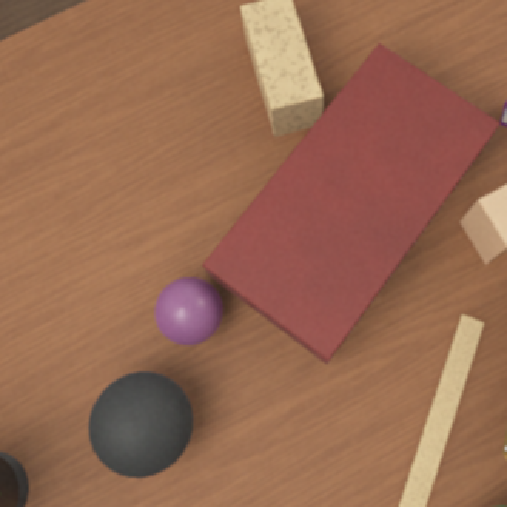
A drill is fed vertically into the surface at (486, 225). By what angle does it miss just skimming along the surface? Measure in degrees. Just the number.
1
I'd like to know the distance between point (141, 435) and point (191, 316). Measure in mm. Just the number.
69
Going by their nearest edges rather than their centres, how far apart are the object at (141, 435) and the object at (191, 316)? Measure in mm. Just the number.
19
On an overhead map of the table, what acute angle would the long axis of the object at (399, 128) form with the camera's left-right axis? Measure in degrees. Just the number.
52
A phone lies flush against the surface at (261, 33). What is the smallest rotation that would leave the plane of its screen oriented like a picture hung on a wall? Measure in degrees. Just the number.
90
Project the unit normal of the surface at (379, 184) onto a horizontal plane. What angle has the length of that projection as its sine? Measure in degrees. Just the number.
0
